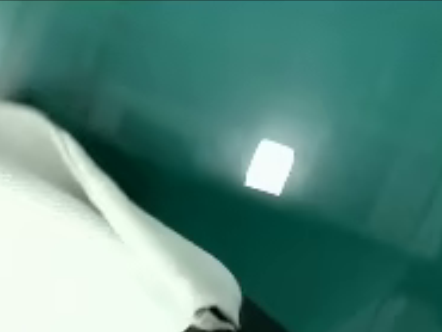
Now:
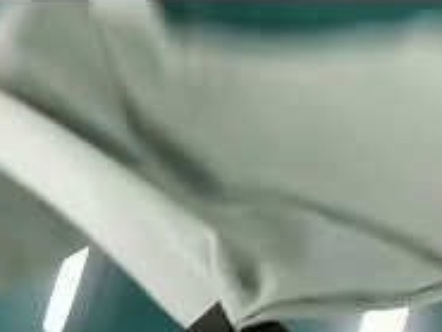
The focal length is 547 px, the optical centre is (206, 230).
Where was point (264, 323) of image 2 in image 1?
on the gripper
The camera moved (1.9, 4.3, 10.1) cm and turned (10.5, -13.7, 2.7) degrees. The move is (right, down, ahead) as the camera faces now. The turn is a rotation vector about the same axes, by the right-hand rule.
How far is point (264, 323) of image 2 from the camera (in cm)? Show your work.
Same point in image 1: it moves with the camera, so can't triangulate
Depth by eye ≈ 14.4 cm
